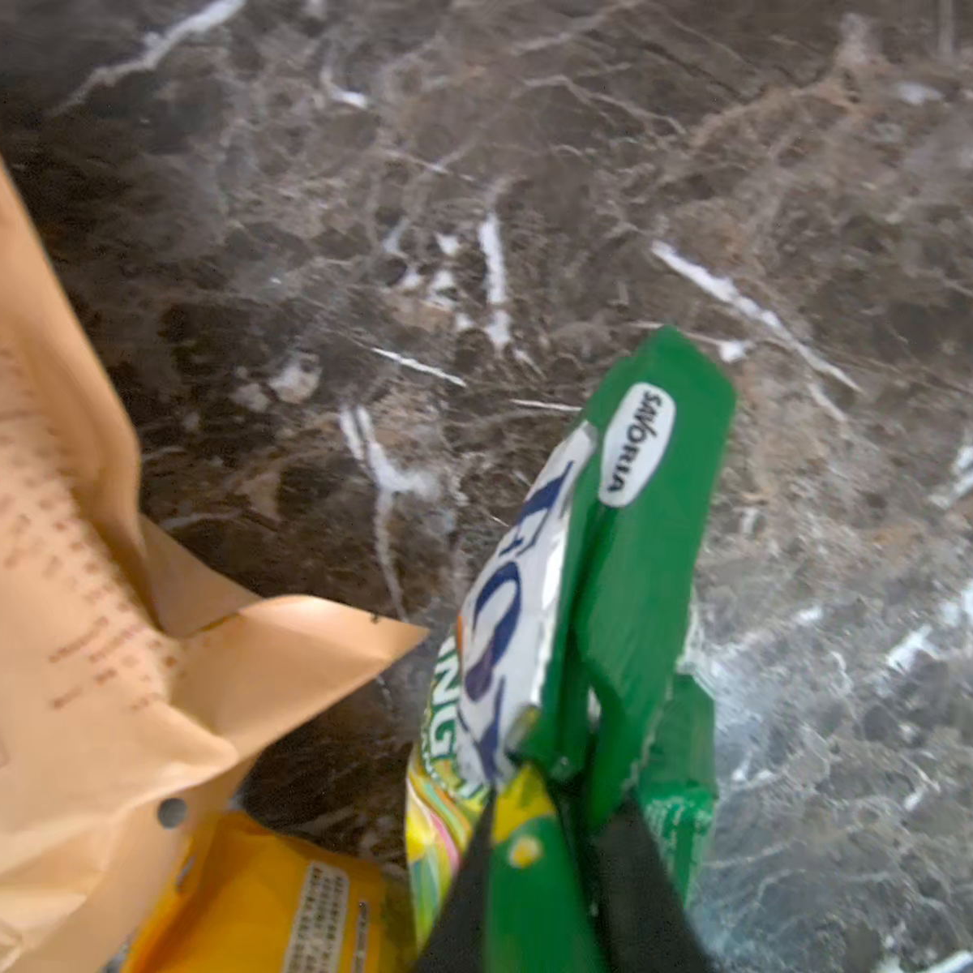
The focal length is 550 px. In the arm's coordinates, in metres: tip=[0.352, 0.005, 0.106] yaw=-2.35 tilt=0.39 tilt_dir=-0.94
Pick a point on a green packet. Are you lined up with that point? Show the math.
Green packet: pixel (552, 683)
Where the gripper would land: (536, 611)
Offset right in the image ≈ -0.001 m
Offset up in the image ≈ 0.025 m, ignoring height (the point only appears below the landing spot because of the viewpoint)
Image right, in the arm's axes = (cos(yaw), sin(yaw)) = (cos(-2.35), sin(-2.35)) = (-0.703, -0.711)
Image up, in the arm's axes = (-sin(yaw), cos(yaw)) = (0.711, -0.703)
Move = offset right × image right + offset up × image up = -0.001 × (-0.703, -0.711) + 0.025 × (0.711, -0.703) = (0.018, -0.017) m
Target = tip + move = (0.352, 0.005) + (0.018, -0.017) = (0.370, -0.012) m
Length of the move = √(0.018² + (-0.017)²) = 0.025 m
Lined up (within 0.02 m)? 0.025 ≥ 0.02, so no
